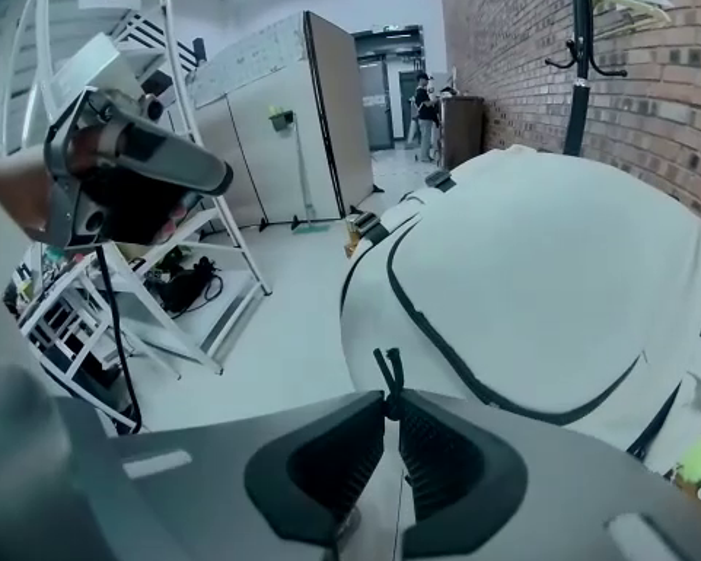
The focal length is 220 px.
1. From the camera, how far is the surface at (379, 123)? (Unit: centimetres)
That's 459.7 cm.
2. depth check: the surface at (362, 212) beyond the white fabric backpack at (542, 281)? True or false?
True.
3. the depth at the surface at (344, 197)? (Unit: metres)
About 2.065 m from the camera.
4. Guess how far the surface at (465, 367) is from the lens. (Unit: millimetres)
About 123 mm.
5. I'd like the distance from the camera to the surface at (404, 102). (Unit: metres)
It's 4.235 m away.
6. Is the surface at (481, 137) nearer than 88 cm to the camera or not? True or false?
False.
